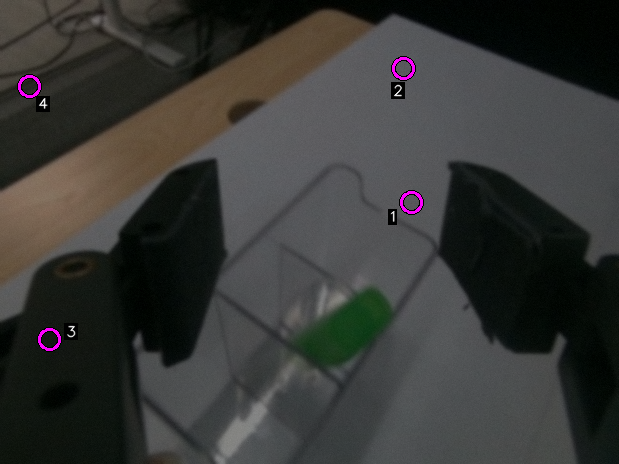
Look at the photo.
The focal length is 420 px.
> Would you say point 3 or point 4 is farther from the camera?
Point 4.
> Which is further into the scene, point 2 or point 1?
Point 2.
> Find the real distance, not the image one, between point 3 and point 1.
11.4 inches.
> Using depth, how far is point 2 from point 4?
62.9 inches.
